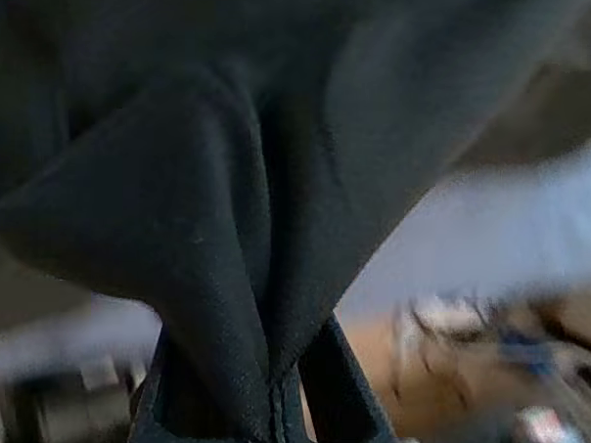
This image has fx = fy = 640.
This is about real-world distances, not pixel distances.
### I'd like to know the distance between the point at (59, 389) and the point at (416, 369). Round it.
95 centimetres

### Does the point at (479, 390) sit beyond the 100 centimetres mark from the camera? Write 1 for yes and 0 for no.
1

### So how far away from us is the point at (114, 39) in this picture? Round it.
23 centimetres

